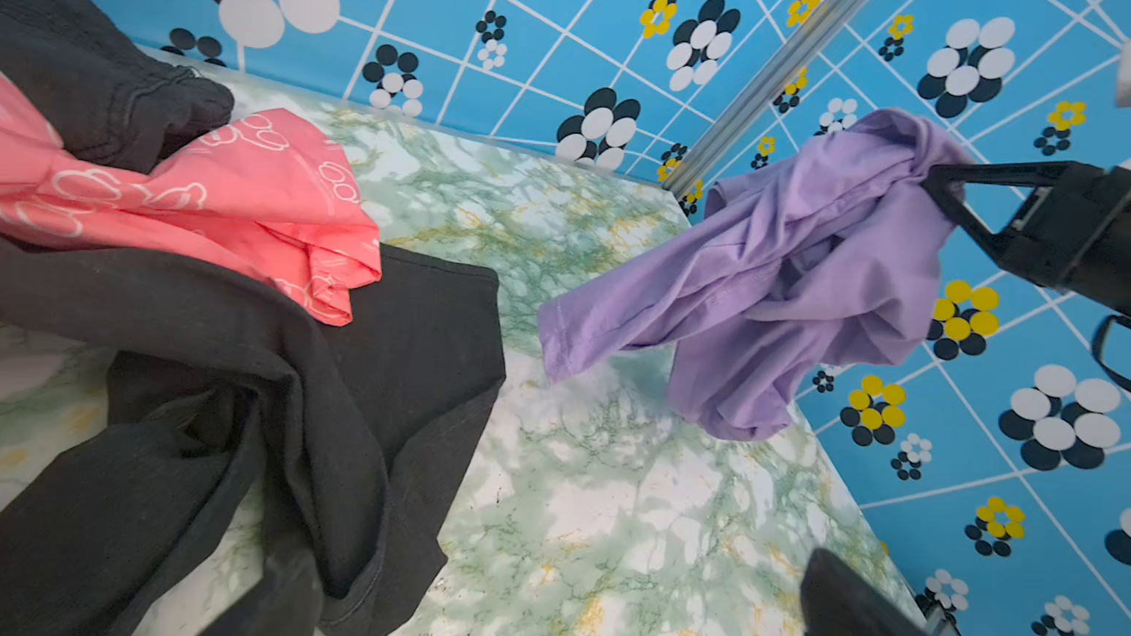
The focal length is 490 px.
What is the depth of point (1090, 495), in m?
0.57
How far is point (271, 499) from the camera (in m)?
0.29
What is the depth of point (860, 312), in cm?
35.0
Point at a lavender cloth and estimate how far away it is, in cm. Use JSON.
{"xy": [799, 281], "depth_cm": 35.5}
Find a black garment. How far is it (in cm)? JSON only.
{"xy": [123, 104], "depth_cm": 27.7}
